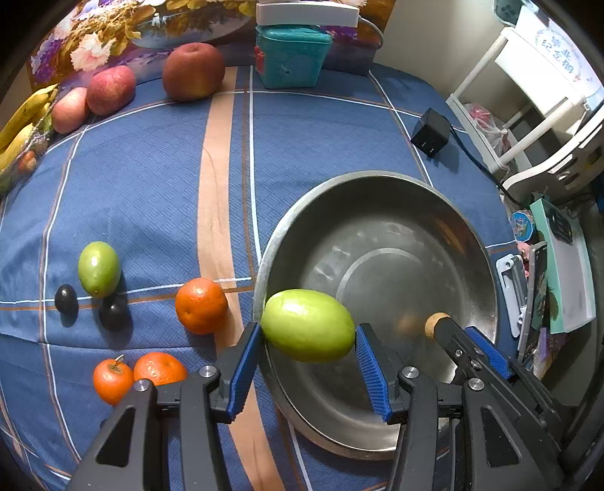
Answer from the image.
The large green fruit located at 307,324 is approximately 4.7 cm in width.
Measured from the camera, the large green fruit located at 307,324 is 10.4 cm away.
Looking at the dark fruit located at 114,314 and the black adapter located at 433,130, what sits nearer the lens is the dark fruit.
